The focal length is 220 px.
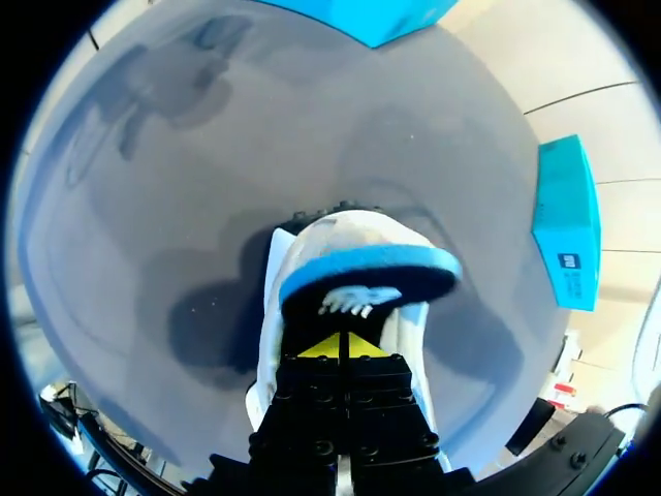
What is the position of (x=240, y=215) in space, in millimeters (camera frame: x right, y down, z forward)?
(-84, -31, 158)

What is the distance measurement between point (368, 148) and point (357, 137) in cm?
1.4

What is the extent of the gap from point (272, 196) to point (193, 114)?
12.5cm

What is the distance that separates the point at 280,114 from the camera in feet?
0.538

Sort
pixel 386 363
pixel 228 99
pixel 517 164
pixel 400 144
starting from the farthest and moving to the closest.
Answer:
pixel 517 164, pixel 400 144, pixel 228 99, pixel 386 363

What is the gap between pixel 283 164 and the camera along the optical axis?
168 millimetres

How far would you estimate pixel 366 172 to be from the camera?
19.1cm

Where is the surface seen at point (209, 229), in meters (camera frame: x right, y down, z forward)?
(-0.109, -0.020, 0.150)

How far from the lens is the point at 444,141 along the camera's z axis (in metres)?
0.223

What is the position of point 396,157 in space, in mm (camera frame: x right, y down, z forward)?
(52, -98, 201)

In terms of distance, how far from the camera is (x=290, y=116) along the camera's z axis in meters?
0.167

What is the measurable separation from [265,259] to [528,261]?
423mm

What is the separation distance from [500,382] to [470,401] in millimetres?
100

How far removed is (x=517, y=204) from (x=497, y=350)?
0.253 m

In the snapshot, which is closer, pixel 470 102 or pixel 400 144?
pixel 400 144

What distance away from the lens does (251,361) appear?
16.1 centimetres

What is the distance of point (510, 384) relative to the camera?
314 millimetres

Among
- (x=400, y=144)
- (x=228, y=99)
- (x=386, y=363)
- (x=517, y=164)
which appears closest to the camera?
(x=386, y=363)

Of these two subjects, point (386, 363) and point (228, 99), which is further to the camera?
point (228, 99)

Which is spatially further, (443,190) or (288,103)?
(443,190)

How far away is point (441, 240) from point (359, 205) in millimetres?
101

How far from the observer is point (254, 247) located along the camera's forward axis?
0.534 feet

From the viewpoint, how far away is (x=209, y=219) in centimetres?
15.0
